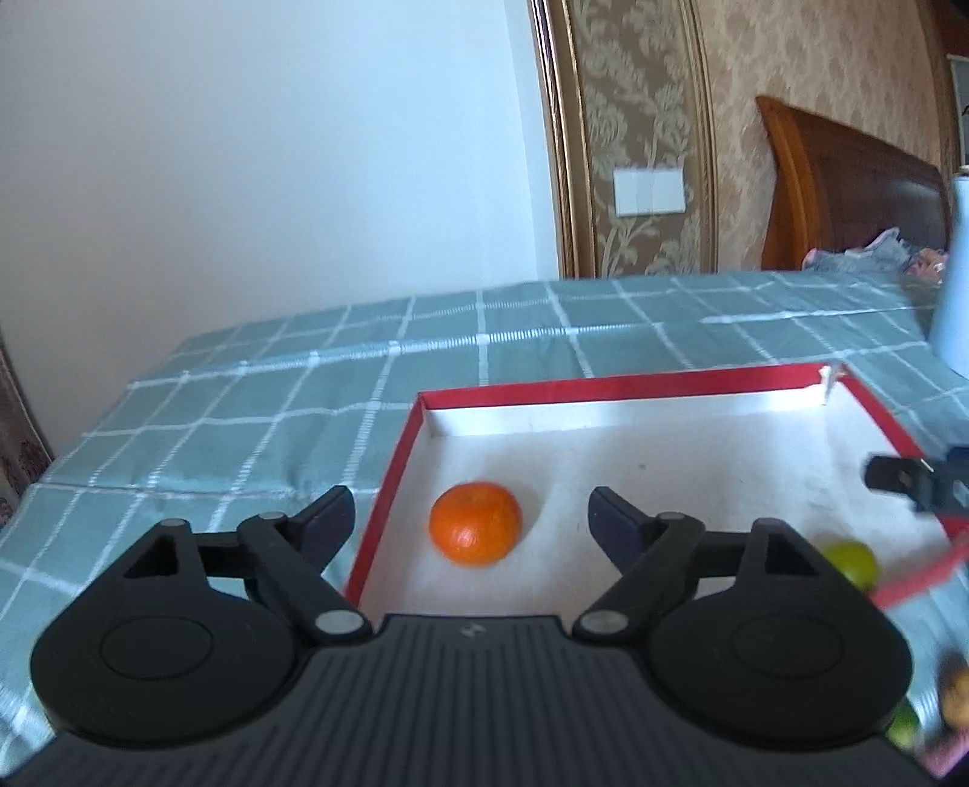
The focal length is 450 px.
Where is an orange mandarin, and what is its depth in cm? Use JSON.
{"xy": [475, 523], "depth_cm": 19.4}
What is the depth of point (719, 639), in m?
0.05
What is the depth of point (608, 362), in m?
0.38
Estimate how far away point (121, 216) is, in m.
0.61
